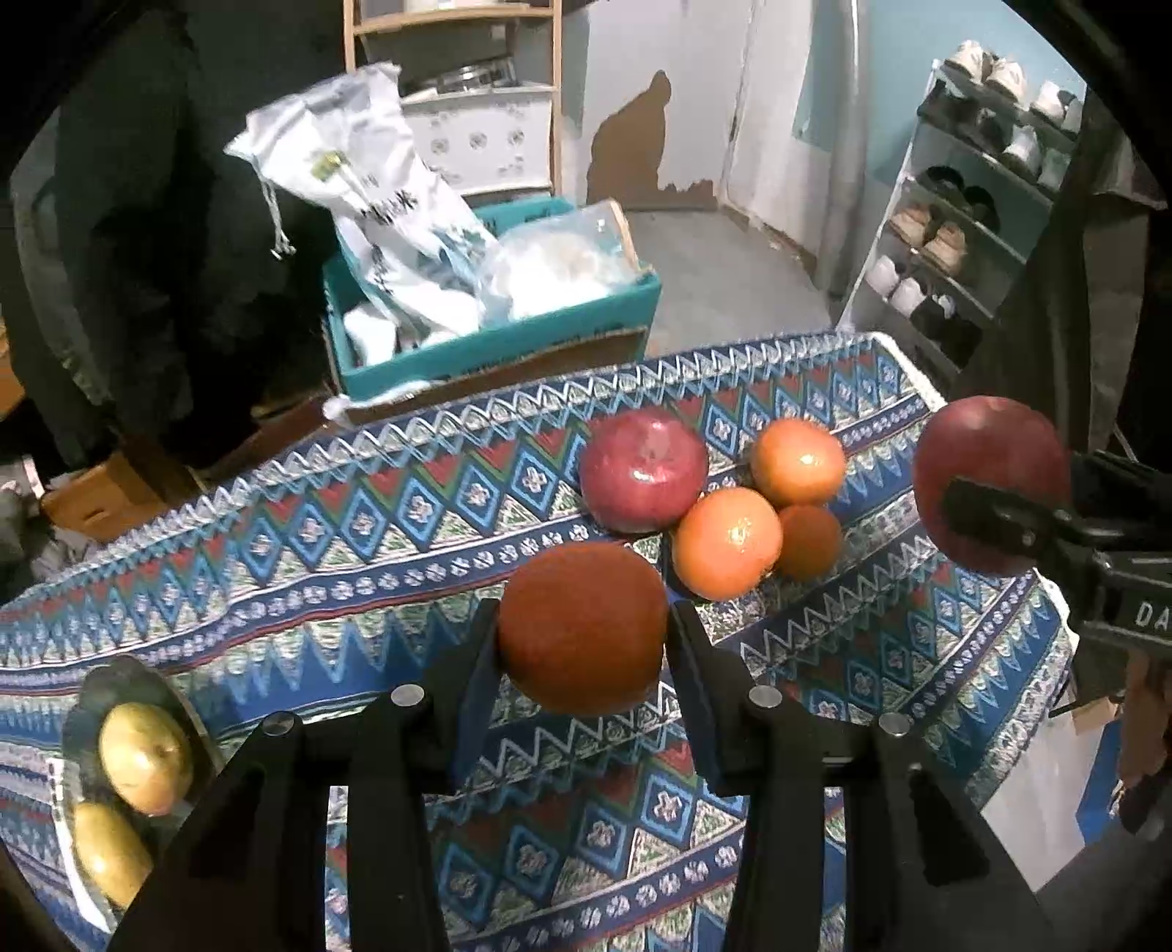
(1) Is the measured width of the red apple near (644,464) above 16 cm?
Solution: No.
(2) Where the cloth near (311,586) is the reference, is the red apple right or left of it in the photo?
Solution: Right.
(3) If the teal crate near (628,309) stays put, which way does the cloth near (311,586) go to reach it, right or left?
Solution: Right.
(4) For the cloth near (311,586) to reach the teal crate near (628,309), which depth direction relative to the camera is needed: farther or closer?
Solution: Farther.
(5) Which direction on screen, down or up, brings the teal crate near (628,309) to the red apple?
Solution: Down.
